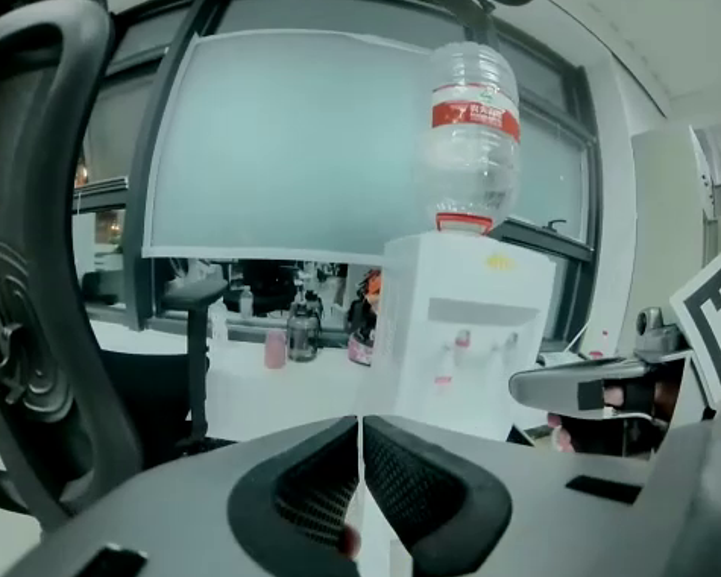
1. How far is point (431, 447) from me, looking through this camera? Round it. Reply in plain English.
Point (431, 447) sits 0.07 metres from the camera.
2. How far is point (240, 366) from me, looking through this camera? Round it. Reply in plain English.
Point (240, 366) sits 0.72 metres from the camera.
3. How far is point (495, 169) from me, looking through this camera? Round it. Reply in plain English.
Point (495, 169) sits 0.37 metres from the camera.
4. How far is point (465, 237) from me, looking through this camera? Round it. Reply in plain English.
Point (465, 237) sits 0.34 metres from the camera.
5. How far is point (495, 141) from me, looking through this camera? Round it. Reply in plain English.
Point (495, 141) sits 0.36 metres from the camera.
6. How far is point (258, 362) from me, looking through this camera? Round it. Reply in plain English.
Point (258, 362) sits 0.77 metres from the camera.
